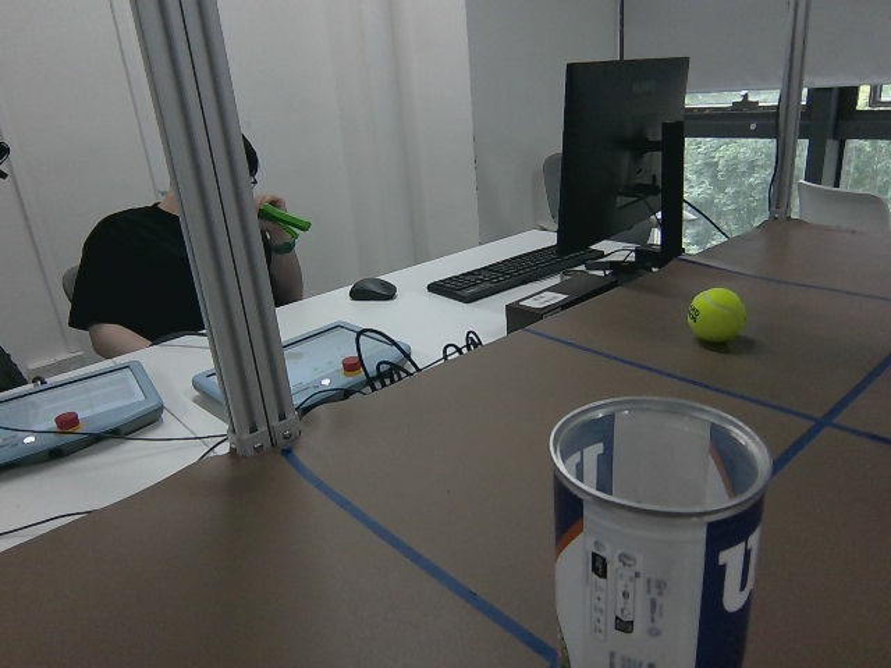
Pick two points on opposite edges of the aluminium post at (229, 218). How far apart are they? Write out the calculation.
Real span: about 6.6 cm
Endpoints: (182, 229), (257, 213)
Span in pixels = sqrt((257 - 182)^2 + (229 - 213)^2) = 77 px
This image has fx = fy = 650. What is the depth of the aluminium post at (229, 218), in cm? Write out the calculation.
Depth = focal length * real span / span in pixels = 650 * 6.6 / 77 = 55.7 cm
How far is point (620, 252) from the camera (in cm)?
155.3
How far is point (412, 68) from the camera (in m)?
2.54
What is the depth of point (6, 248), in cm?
210.6
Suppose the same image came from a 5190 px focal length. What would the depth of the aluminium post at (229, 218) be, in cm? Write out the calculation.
Depth = focal length * real span / span in pixels = 5190 * 6.6 / 77 = 444.9 cm
